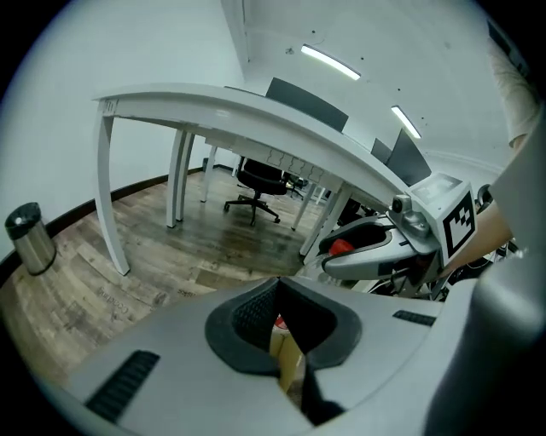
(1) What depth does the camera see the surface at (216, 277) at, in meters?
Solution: 0.656 meters.
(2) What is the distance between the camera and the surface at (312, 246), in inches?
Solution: I'd estimate 40.3 inches.
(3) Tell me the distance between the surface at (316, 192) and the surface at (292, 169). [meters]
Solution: About 3.823 meters apart.
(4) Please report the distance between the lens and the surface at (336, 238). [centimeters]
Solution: Close to 17.5 centimeters.
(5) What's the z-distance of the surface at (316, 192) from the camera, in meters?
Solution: It's about 4.174 meters away.
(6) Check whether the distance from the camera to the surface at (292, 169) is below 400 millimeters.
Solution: no
